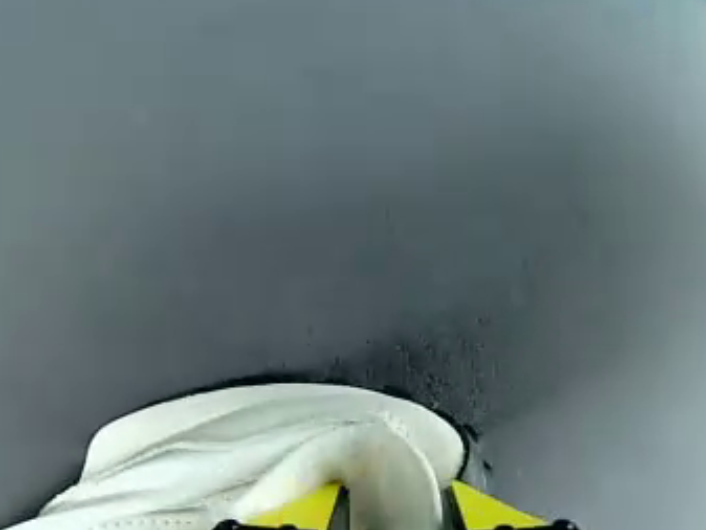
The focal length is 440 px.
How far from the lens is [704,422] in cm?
20.2

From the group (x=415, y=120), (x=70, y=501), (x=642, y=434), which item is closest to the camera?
(x=70, y=501)

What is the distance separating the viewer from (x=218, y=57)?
5.62 inches

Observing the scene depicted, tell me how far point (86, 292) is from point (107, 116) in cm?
6.0

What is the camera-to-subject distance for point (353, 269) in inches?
5.86

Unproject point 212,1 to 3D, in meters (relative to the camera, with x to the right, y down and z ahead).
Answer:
(-0.056, -0.104, 0.144)

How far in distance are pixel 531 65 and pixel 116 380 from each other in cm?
21.3

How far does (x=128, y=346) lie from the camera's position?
127mm

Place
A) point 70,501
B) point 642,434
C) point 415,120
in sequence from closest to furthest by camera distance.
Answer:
point 70,501 → point 415,120 → point 642,434

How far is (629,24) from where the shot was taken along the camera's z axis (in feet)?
0.70

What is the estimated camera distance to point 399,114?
0.16 meters

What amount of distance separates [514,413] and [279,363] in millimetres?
95

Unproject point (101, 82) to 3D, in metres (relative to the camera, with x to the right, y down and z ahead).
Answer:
(-0.091, -0.068, 0.130)

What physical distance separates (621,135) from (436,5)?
11.6 cm

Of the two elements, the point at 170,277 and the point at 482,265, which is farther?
the point at 482,265

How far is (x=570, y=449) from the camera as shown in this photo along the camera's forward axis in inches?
6.62

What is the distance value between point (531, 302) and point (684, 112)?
0.20 m

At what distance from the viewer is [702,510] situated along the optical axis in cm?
20.1

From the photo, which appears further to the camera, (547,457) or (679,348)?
(679,348)

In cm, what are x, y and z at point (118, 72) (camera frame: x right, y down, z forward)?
(-8.5, -7.2, 13.2)

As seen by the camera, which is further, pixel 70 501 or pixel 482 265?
pixel 482 265

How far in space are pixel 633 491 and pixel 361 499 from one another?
17.7 centimetres

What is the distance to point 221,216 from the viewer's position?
139mm
